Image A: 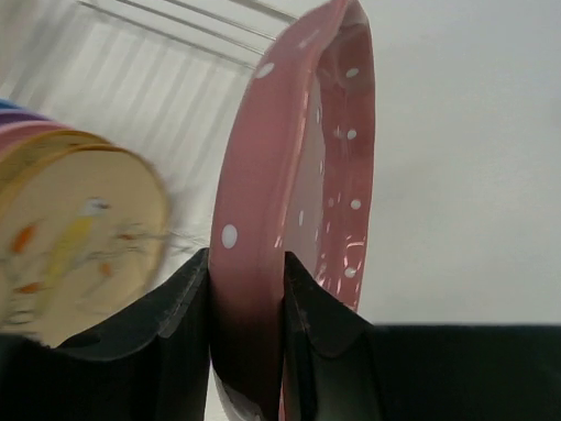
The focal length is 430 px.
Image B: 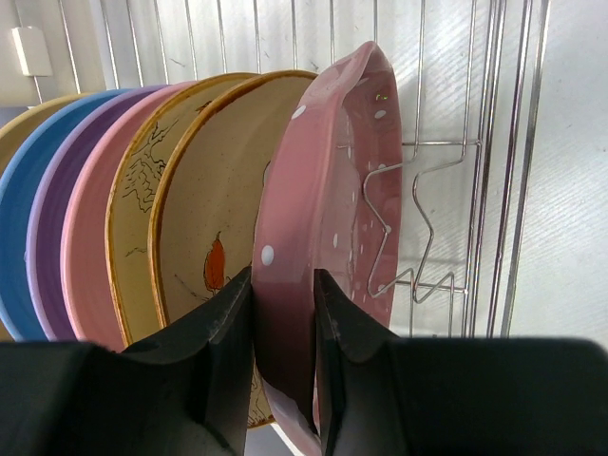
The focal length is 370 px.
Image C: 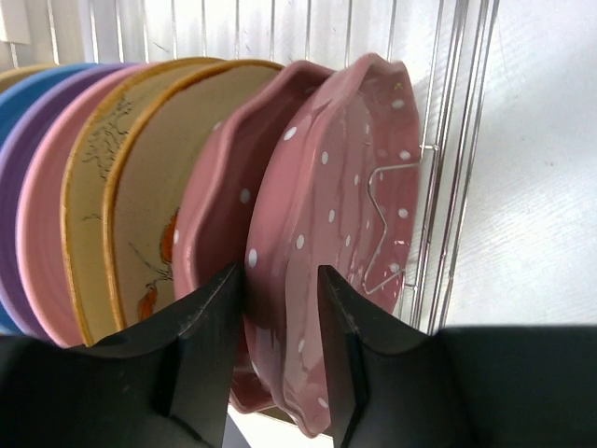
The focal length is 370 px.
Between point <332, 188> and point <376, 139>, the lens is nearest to point <332, 188>.
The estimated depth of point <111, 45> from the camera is 0.343 meters.
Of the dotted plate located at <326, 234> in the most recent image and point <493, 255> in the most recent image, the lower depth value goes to the dotted plate located at <326, 234> in the most recent image.
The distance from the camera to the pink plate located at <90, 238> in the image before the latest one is 0.156 meters.
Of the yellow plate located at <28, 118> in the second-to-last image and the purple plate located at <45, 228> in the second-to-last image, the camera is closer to the purple plate.
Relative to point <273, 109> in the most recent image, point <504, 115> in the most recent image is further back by 0.101 meters.
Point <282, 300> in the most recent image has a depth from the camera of 0.134 meters.
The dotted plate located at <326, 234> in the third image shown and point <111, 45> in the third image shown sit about 0.312 meters from each other.
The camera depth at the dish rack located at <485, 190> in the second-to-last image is 0.270 meters.
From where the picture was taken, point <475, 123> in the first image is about 0.462 meters away.
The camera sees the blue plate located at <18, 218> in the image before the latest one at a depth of 0.174 meters.
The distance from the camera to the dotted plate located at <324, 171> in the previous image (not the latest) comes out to 0.116 meters.
